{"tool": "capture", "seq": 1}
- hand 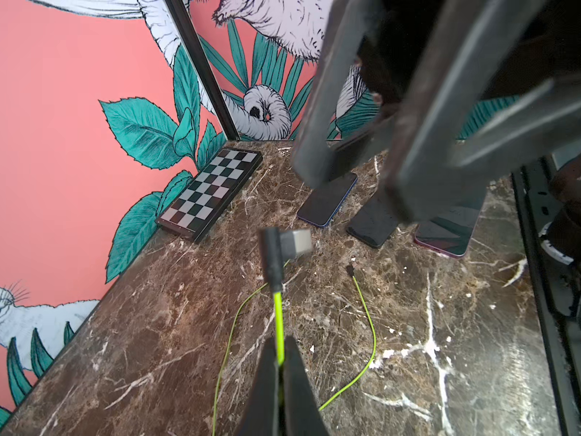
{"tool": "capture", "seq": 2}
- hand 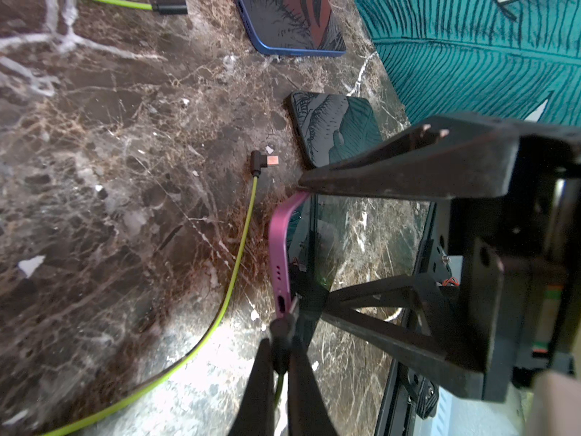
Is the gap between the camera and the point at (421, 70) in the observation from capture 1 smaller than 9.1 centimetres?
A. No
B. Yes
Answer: B.
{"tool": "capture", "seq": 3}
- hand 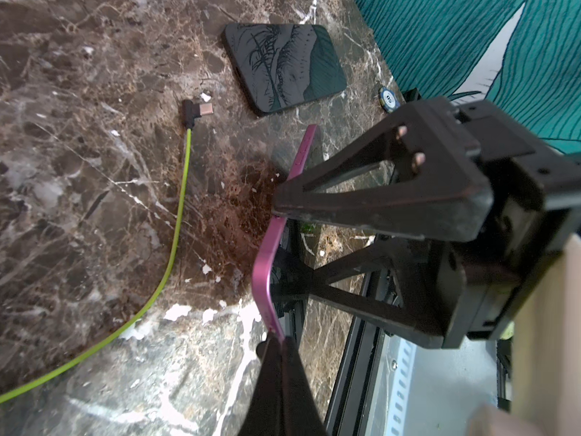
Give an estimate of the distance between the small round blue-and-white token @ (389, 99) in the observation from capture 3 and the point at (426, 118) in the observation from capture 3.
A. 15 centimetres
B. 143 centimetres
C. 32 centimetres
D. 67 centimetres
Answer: C.
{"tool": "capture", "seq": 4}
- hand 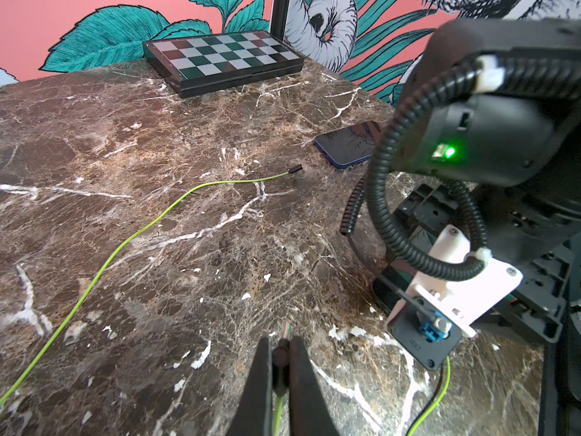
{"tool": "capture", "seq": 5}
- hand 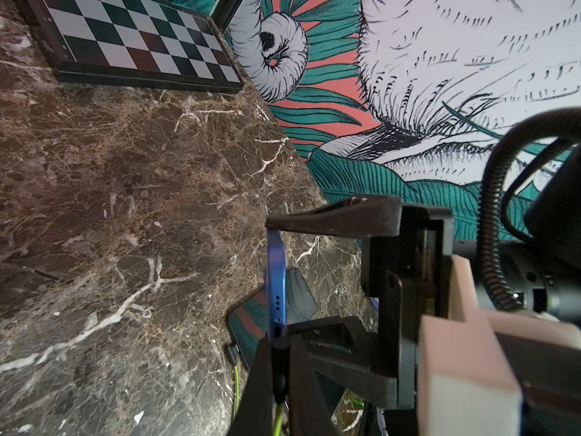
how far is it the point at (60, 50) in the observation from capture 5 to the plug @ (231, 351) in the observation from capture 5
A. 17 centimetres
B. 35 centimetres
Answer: B.
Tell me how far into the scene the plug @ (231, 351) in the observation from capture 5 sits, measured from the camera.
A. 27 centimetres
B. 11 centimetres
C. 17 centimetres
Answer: A.
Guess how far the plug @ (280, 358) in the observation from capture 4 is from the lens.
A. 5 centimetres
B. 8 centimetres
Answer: B.
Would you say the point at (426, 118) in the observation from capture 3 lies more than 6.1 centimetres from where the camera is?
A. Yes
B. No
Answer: A.
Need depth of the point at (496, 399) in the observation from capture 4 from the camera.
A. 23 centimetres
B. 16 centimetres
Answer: A.
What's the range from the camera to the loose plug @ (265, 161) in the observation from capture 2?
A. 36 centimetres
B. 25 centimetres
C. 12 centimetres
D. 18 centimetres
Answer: D.
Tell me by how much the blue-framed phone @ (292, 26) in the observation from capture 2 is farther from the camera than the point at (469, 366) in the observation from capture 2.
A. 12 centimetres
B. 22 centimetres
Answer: A.
